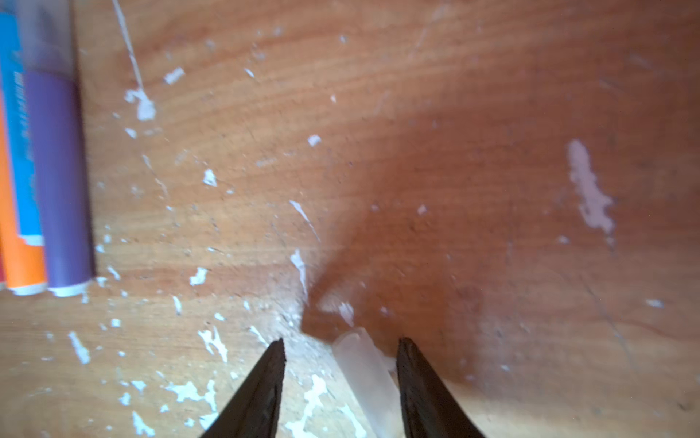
Question: If a printer prints this photo starting from its bottom edge, which of the purple pen at <61, 181> or the side among white flecks at <144, 106> gets printed first?
Answer: the purple pen

Question: Which way should the gripper drift, right or left, to bump into the purple pen at <61, 181>?
Answer: left

Question: Which half of the picture (left or right) would you mask so that the purple pen at <61, 181> disappears?
Answer: left

